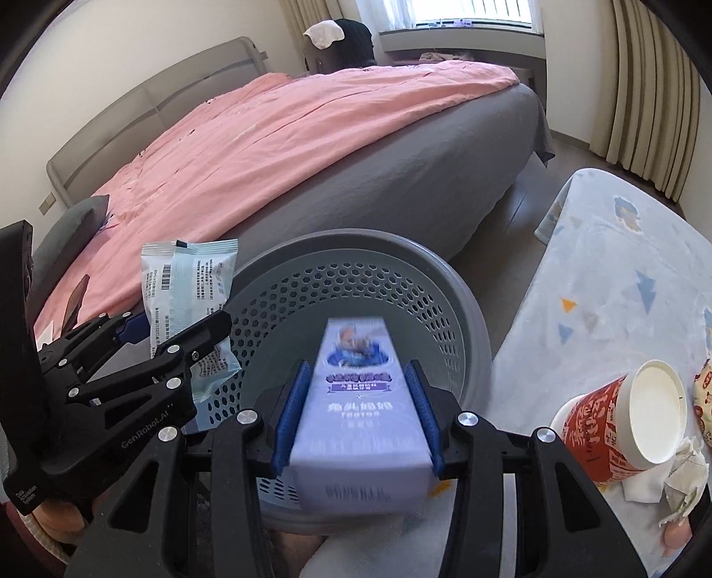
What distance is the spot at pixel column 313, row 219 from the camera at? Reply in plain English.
The camera is 314 mm from the spot at pixel column 313, row 219.
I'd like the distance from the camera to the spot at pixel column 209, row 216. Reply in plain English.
Approximately 289 mm.
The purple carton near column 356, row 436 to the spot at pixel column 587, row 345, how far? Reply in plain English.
It comes to 197 mm.
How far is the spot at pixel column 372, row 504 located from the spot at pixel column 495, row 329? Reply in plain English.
About 706 mm apart.
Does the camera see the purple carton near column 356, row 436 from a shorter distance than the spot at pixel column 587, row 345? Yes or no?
Yes
